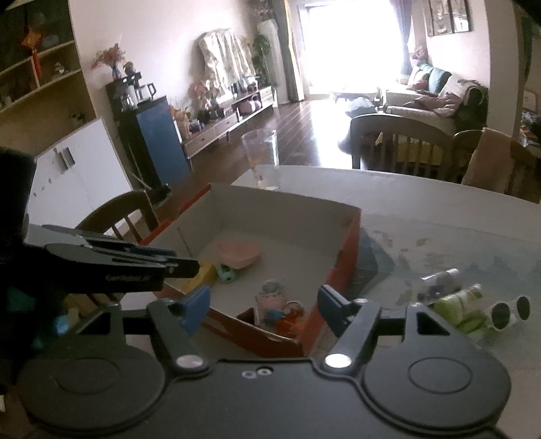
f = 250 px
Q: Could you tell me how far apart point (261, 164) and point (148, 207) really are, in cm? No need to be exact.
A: I get 46 cm.
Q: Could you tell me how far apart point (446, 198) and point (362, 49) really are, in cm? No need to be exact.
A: I get 465 cm.
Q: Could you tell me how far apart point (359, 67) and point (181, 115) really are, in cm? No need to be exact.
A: I get 349 cm.
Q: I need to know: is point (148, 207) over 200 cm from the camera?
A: No.
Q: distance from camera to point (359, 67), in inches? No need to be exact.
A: Point (359, 67) sits about 148 in away.
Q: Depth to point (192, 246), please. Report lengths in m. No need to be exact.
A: Roughly 0.46 m from the viewpoint.
